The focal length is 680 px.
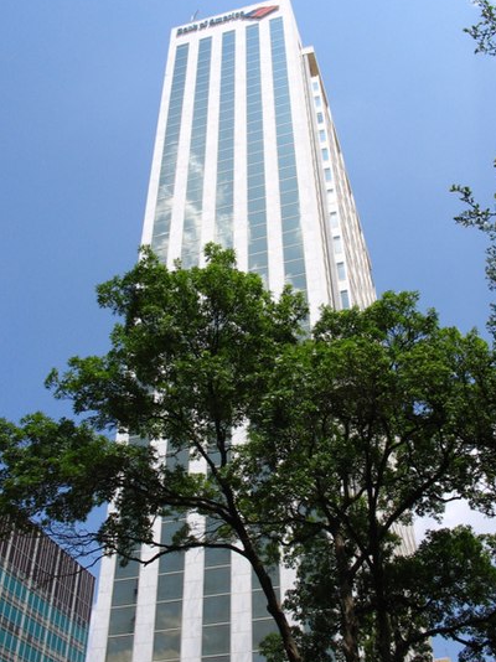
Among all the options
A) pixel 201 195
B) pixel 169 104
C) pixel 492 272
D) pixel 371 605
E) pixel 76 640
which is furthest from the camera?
pixel 76 640

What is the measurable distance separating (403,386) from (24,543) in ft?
203

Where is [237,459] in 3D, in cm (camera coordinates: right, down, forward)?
(-24, 287, 1524)

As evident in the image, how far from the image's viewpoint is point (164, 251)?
46.8 m

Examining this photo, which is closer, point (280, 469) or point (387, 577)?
point (280, 469)

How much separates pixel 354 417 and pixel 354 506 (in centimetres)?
323

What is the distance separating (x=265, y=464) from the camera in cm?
1531

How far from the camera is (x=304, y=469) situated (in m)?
14.2

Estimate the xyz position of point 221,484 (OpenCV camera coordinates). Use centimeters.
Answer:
(-58, 336, 1497)

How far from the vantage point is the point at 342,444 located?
15.2 metres

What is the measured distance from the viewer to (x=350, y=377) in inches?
585

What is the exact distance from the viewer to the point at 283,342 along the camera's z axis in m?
17.1

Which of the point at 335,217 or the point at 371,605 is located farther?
the point at 335,217

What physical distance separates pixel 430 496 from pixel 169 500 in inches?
249

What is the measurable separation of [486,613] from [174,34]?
64.4 m

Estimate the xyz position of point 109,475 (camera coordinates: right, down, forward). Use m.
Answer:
(-3.19, 3.33, 15.75)

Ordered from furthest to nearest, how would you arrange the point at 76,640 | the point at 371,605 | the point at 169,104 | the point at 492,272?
the point at 76,640 → the point at 169,104 → the point at 371,605 → the point at 492,272

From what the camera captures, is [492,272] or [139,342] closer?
[492,272]

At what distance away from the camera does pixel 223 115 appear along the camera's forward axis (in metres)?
55.8

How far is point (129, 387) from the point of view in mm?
16554

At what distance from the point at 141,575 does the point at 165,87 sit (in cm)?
4427

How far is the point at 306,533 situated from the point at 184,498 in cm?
327

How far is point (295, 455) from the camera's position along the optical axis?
14399 millimetres
